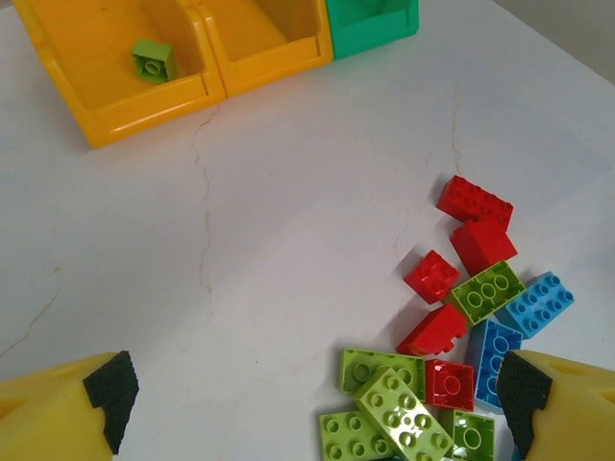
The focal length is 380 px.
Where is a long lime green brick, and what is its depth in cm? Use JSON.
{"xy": [487, 292], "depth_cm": 31.9}
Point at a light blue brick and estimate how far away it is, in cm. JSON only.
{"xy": [545, 298], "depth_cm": 32.3}
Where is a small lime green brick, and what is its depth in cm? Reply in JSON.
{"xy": [155, 60], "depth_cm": 34.0}
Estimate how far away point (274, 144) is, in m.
0.362
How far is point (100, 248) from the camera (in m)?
0.293
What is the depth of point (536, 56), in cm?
49.4
